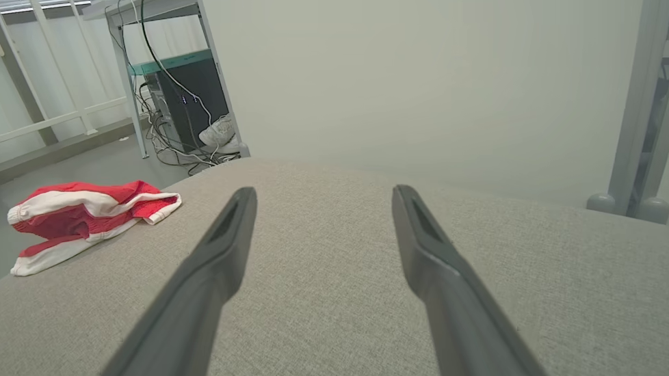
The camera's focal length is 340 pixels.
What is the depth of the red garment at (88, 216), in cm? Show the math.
Physical size ≈ 7.7 cm
Edges: (74, 182), (98, 241)
Size in pixels = sqrt((98 - 74)^2 + (241 - 182)^2) = 64 px
Depth = focal length * physical size / size in pixels = 340 * 7.7 / 64 = 40.9 cm
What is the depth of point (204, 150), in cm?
160.9
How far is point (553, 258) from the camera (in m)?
0.265
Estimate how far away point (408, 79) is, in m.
0.663
